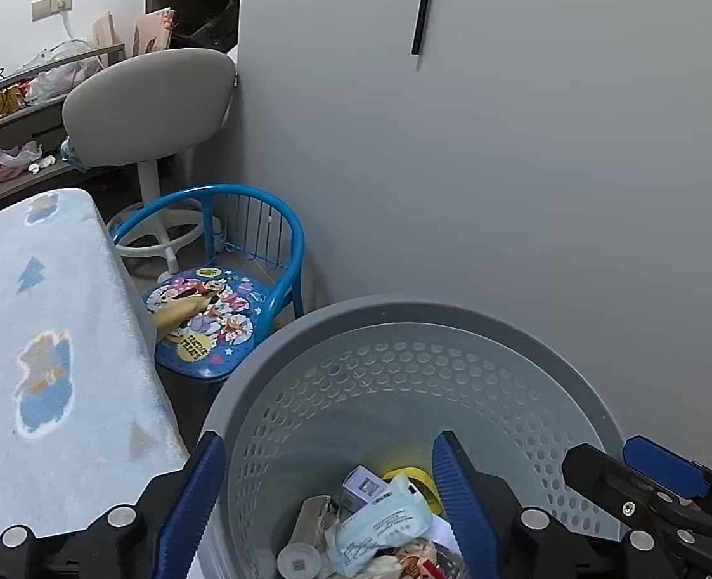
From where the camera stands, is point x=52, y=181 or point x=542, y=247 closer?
Point x=542, y=247.

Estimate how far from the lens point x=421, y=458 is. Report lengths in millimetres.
Approx. 355 millimetres.

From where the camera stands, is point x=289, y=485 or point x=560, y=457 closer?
Point x=560, y=457.

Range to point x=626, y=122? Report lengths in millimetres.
Approx. 248 millimetres.

